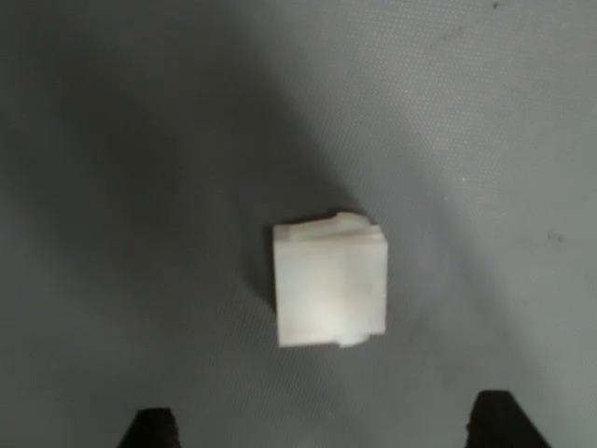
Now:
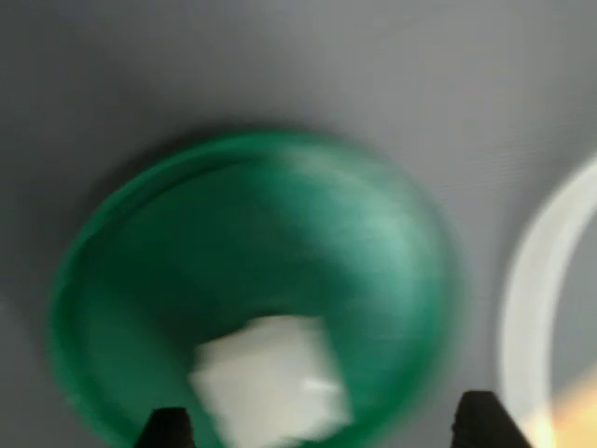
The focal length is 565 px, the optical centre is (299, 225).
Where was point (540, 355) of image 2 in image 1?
out of view
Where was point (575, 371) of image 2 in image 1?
out of view
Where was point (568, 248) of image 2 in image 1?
out of view
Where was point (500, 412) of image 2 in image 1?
on the gripper
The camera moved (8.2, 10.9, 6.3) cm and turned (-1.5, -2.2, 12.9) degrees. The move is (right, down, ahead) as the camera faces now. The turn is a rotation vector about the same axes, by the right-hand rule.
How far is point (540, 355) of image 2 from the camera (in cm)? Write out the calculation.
Match in image 1: out of view, so can't triangulate
Depth ≈ 14.7 cm
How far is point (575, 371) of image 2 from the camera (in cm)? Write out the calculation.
Match in image 1: out of view, so can't triangulate
Depth ≈ 15.1 cm
